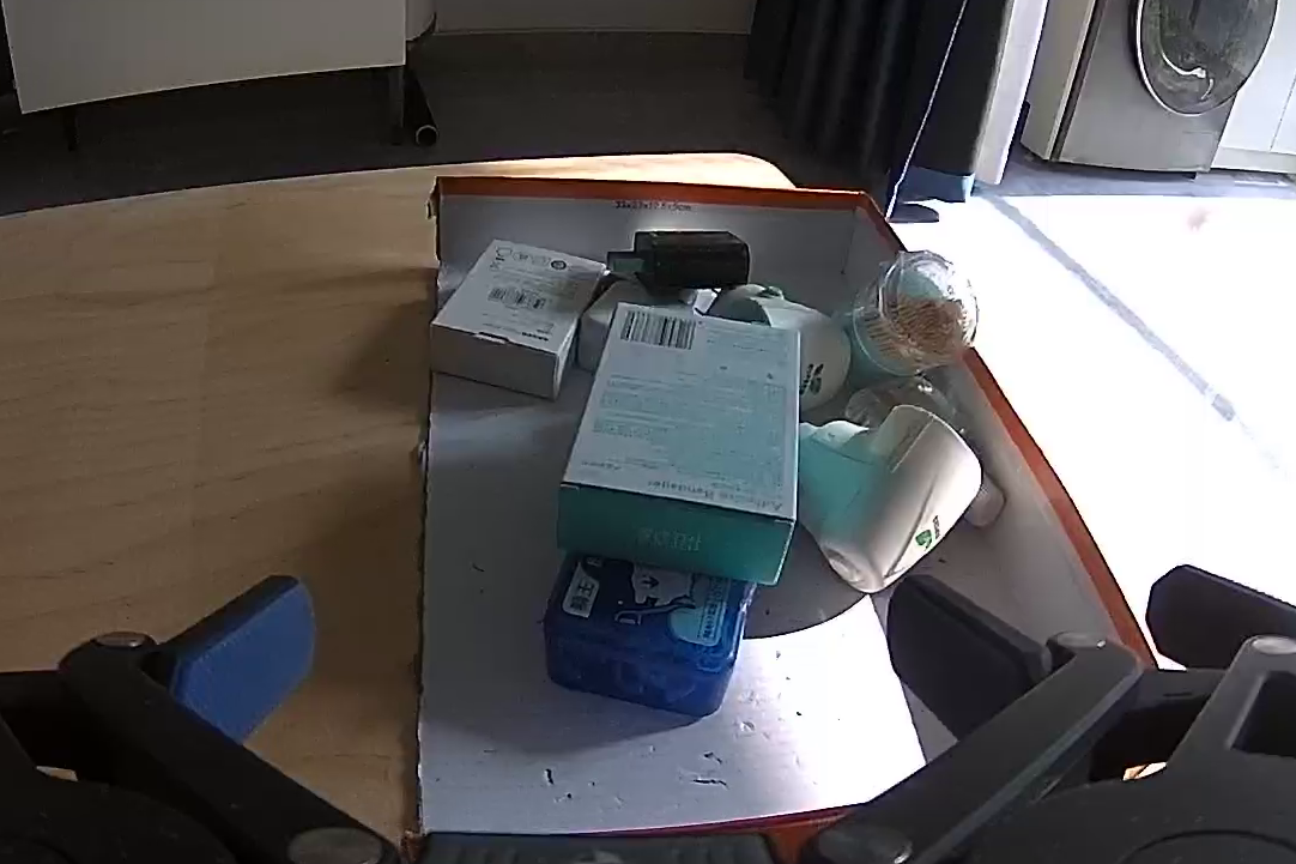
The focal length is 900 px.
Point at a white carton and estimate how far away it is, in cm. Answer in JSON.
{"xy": [512, 316], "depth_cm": 37.0}
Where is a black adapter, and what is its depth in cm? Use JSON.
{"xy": [684, 255], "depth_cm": 38.8}
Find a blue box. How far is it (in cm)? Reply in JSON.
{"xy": [641, 636], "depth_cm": 24.9}
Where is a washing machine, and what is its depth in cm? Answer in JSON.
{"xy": [1193, 4], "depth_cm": 146.6}
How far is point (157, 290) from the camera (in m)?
0.41
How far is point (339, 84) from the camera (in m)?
1.57
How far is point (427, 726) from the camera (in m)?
0.25
